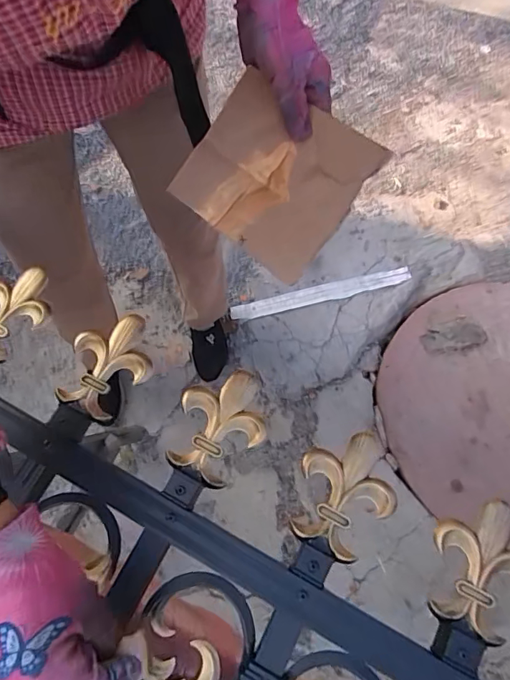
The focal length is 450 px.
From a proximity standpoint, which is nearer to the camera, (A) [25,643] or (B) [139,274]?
(A) [25,643]

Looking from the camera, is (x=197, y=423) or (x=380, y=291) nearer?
(x=197, y=423)

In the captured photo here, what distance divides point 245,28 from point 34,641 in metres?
0.464

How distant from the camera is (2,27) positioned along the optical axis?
0.862ft

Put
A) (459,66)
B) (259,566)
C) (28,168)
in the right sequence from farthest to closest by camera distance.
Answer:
(459,66)
(28,168)
(259,566)

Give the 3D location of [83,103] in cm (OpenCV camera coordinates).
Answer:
(-16.9, -23.2, 44.4)

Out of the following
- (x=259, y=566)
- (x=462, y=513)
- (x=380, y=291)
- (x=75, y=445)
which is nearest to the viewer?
(x=259, y=566)

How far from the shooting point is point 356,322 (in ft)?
3.728

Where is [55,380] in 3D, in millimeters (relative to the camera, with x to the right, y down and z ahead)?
(-488, 98, 1103)

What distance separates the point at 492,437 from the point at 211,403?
83.0 centimetres

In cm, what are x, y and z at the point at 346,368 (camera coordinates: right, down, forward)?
(22.3, 6.9, 110.1)

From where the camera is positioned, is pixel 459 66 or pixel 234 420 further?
pixel 459 66

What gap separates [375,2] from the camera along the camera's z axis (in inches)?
61.16

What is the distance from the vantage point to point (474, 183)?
4.177 ft

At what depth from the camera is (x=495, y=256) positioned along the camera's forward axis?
1.201 meters

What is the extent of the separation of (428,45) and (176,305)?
119.5cm

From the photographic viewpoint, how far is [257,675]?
1.194 ft

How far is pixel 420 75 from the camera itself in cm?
142.6

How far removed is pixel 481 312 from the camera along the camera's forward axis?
1.130 meters

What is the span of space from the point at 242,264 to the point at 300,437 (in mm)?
462

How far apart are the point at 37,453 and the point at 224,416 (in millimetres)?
180

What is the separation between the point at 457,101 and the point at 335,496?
55.36 inches

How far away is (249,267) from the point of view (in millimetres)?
1177
